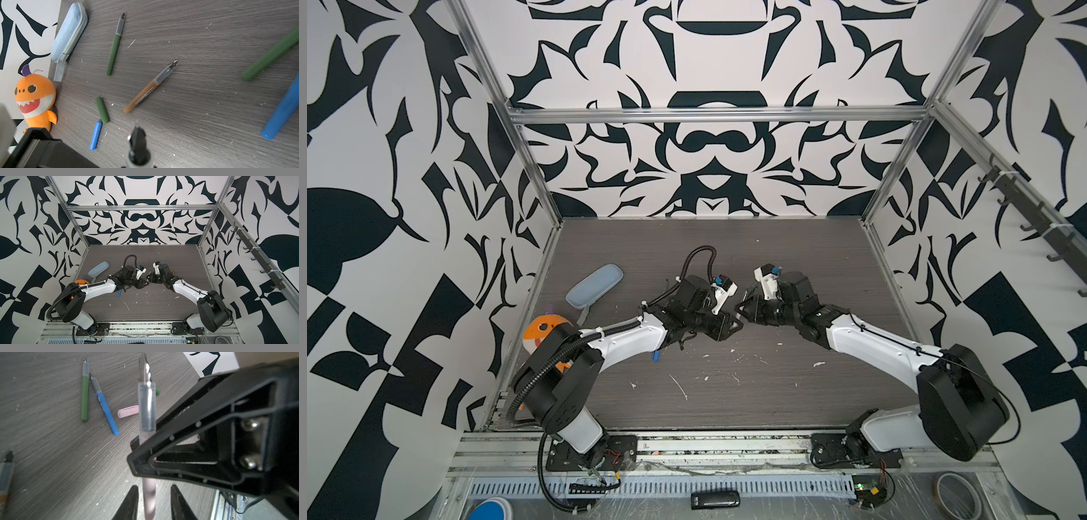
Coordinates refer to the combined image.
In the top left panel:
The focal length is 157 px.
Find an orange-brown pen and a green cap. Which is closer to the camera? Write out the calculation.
Orange-brown pen: pixel (148, 88), depth ≈ 24.7 cm
Green cap: pixel (102, 109), depth ≈ 32.2 cm
Compare the depths: 24.7 < 32.2
Answer: orange-brown pen
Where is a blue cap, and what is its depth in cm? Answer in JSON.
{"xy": [95, 136], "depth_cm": 32.8}
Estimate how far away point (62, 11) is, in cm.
57.4
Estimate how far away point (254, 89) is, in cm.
16.2
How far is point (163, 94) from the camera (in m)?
0.236
